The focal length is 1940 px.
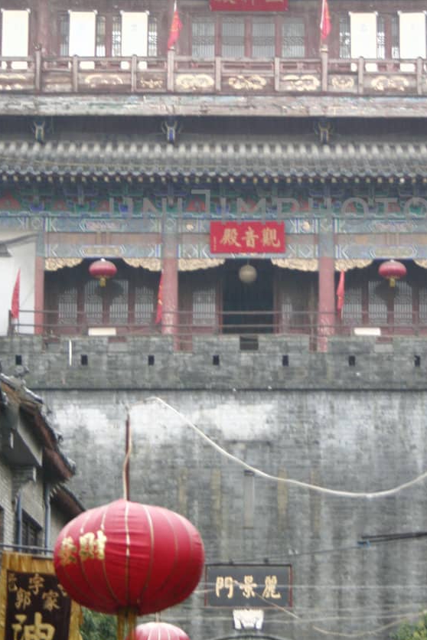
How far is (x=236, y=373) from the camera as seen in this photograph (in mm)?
35781

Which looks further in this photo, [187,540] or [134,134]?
[134,134]

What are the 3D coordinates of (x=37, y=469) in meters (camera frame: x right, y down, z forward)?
(-2.45, 2.07, 27.21)

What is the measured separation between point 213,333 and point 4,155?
5529 mm

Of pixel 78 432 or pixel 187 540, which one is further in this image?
pixel 78 432

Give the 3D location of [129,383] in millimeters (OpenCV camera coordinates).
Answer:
(-1535, 1154, 35766)

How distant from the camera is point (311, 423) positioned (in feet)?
117

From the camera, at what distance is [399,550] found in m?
34.7

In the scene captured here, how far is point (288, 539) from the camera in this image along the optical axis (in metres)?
34.8

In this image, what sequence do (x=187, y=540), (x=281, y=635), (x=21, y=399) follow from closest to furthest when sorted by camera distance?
(x=187, y=540)
(x=21, y=399)
(x=281, y=635)

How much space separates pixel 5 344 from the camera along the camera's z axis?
118ft

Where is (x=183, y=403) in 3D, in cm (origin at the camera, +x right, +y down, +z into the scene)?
(-55, 152, 3578)

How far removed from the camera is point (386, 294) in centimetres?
3928

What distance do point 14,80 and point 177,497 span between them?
9.70 metres

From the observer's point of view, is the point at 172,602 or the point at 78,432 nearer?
the point at 172,602

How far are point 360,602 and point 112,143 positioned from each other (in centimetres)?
1093

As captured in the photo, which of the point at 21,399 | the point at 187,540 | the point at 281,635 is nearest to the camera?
the point at 187,540

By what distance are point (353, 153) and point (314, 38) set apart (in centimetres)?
282

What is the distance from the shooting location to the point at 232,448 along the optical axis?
35.4 meters

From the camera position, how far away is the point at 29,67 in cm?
3946

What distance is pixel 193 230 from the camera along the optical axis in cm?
3872

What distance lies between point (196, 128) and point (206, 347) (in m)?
5.55

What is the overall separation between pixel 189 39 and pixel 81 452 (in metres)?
9.80
